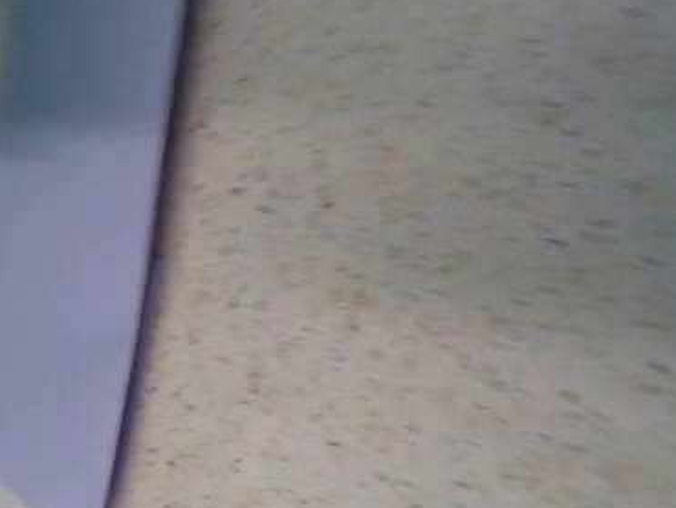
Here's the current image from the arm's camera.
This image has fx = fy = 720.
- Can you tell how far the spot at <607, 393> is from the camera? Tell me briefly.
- 16.8 cm from the camera.
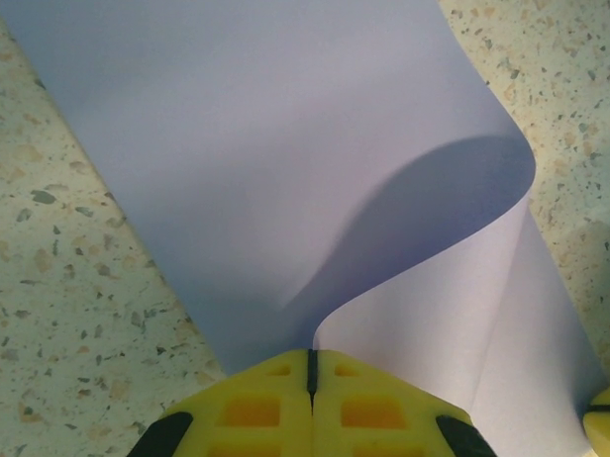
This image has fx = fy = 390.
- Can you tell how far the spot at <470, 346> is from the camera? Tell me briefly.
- 10.7 cm from the camera.
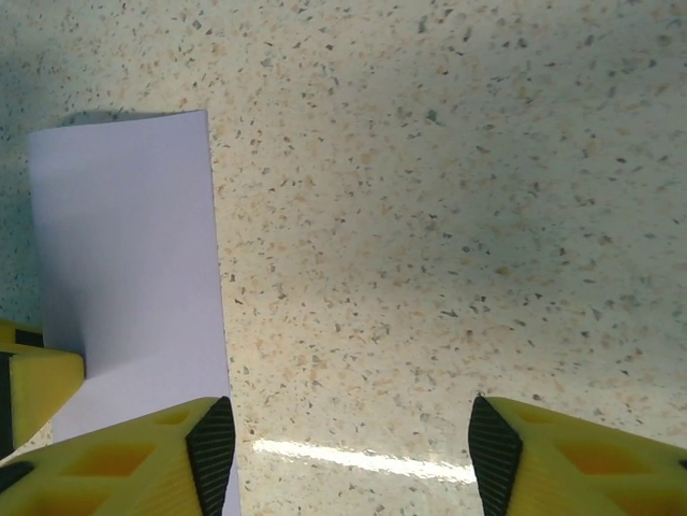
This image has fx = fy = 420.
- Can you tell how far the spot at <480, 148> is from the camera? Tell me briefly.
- 14.0 cm from the camera.
